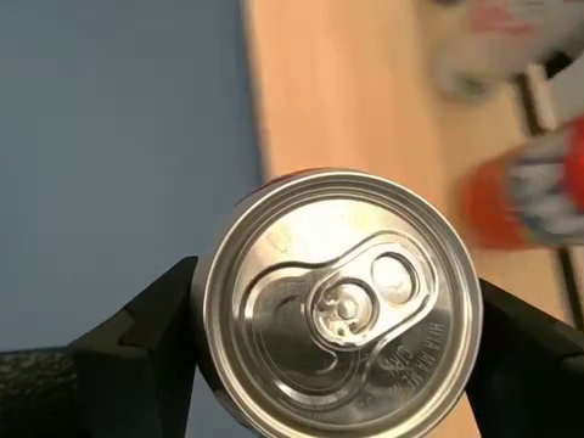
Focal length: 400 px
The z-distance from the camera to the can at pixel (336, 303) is 0.076 metres.
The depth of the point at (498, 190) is 0.232 metres.
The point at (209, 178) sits 0.313 metres from the camera.
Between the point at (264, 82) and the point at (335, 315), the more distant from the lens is the point at (264, 82).
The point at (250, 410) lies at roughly 0.070 metres from the camera.
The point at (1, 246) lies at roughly 0.285 metres from the camera.
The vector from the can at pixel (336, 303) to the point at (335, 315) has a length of 0.002 metres.
